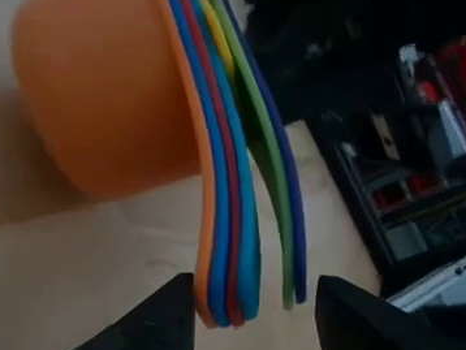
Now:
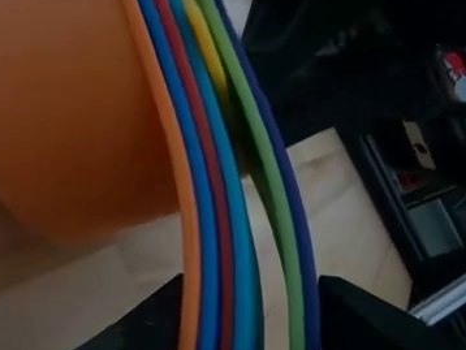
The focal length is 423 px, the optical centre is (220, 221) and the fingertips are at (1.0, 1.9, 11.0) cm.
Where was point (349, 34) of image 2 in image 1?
[325, 47]
